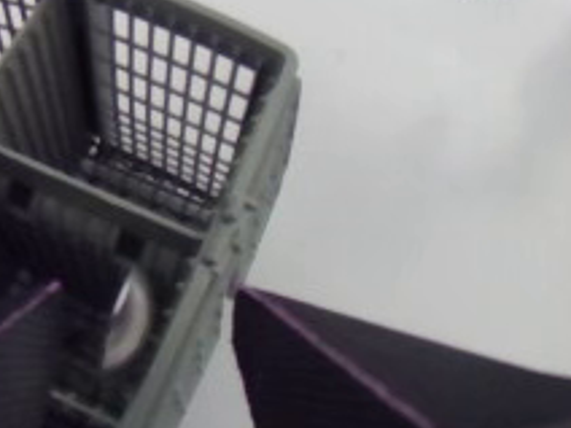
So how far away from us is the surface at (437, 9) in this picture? Roughly 13.7 in from the viewpoint.
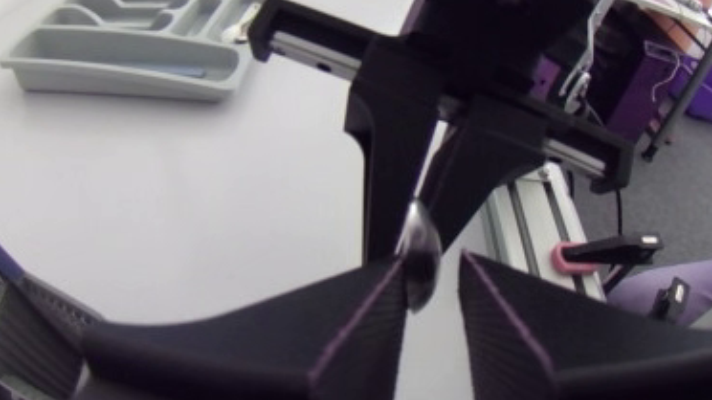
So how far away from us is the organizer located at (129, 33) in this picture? Roughly 18.7 in from the viewpoint.
